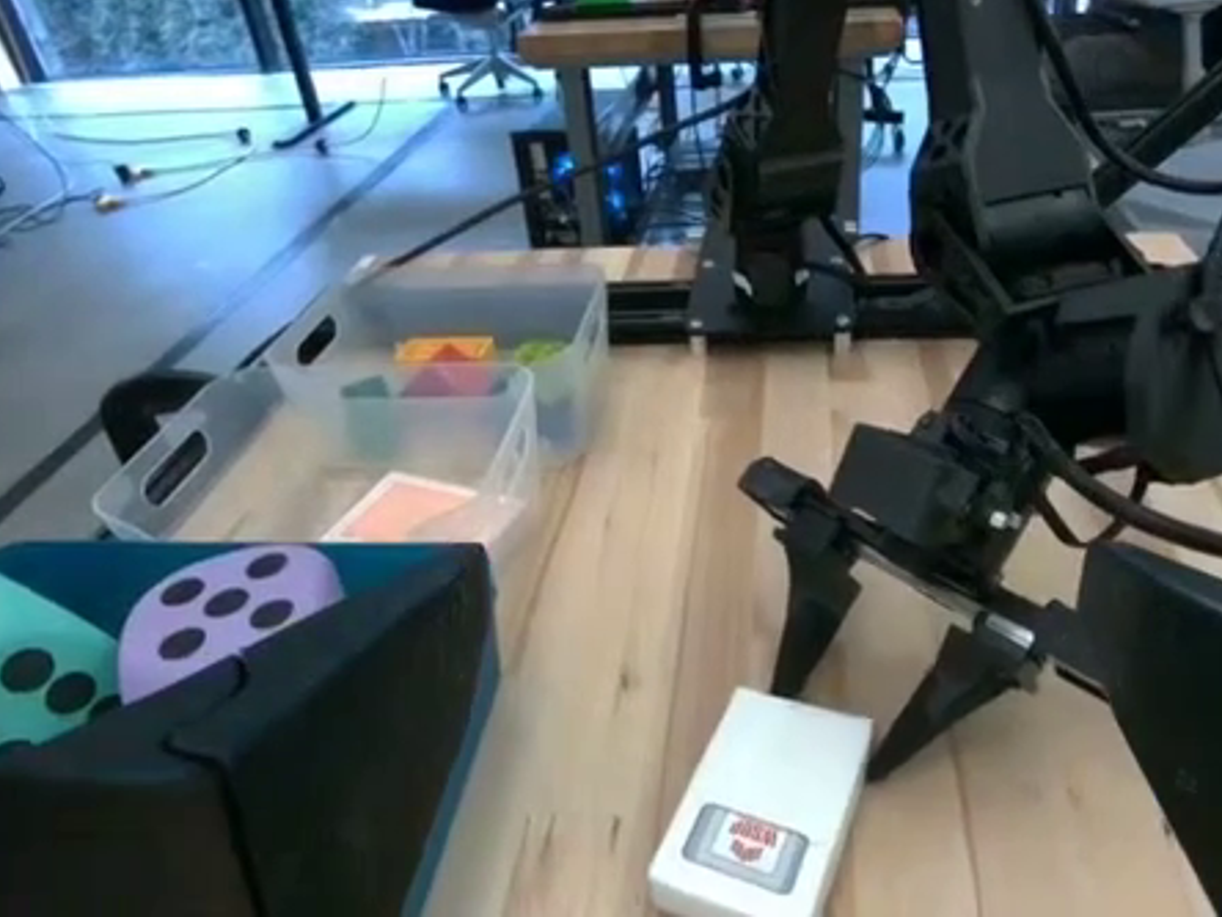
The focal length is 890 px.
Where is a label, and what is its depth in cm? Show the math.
Location: (752, 849)
Endpoints: (694, 829), (800, 867)
Apparent size = √((800 - 694)² + (867 - 829)²) = 113 px
Physical size ≈ 4.2 cm
Depth = focal length · physical size / apparent size = 890 · 4.2 / 113 = 33.1 cm
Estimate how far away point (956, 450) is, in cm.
35.9
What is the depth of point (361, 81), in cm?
435.6
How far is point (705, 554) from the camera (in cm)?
48.7
